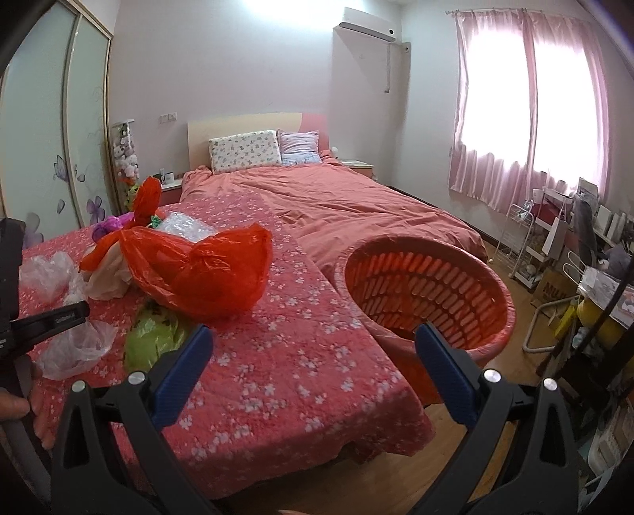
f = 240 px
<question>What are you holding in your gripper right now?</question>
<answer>Nothing, my gripper's jaws are open and empty.</answer>
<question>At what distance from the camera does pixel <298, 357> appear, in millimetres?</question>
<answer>196</answer>
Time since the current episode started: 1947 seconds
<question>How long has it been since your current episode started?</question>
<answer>It has been 1947 seconds since the current episode started.</answer>
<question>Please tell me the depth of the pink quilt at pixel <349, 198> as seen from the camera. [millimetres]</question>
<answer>1424</answer>
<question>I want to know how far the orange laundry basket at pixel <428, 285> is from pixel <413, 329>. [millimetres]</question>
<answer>112</answer>
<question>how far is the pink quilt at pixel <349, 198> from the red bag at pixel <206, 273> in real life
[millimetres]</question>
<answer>1311</answer>
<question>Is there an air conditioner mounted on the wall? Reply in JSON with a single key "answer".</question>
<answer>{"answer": "yes"}</answer>
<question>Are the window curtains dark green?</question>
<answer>No, the curtains are pink.</answer>
